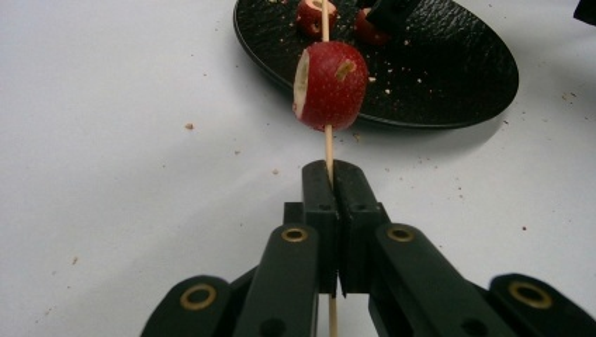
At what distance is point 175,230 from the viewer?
0.440ft

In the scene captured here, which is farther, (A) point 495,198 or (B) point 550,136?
(B) point 550,136

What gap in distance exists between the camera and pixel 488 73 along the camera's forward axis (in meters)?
0.218

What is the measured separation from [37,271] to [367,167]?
15.5cm

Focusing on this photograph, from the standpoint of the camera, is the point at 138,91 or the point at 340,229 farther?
the point at 138,91

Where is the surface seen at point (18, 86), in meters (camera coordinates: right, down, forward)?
(-0.160, -0.047, 0.173)

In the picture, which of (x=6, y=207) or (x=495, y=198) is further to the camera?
(x=495, y=198)

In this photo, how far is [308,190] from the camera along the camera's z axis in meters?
0.086

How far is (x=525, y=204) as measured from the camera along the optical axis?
17.0cm

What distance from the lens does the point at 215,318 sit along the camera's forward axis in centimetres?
5.2

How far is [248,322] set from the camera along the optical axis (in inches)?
1.90

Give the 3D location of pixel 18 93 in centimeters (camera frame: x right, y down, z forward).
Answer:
(-15.7, -4.2, 17.0)

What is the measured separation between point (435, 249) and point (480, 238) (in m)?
0.110

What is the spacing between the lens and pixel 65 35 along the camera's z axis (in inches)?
8.11

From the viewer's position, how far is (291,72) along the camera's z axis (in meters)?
0.184

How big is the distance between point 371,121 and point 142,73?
5.75 inches

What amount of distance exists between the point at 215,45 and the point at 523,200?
22.2 centimetres
